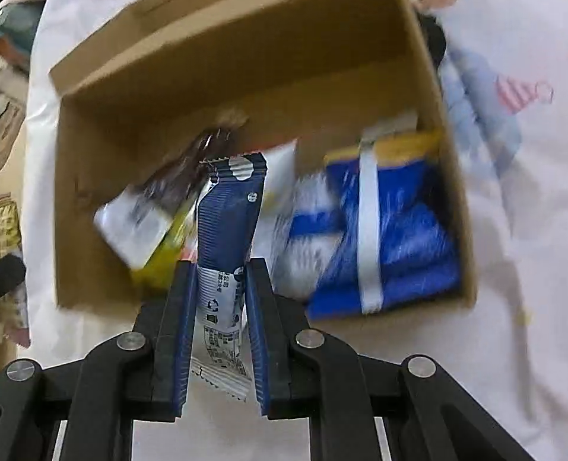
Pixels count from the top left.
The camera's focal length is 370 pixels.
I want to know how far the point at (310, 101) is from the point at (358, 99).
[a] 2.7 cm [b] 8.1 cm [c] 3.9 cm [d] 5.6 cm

c

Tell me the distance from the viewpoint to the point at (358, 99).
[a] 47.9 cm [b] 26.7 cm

b

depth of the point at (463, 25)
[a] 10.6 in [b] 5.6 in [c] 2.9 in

a

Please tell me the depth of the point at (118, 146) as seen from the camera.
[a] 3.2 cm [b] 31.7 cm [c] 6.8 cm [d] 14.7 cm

b

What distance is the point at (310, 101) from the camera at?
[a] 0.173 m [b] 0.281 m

b

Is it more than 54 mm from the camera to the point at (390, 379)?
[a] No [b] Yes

b

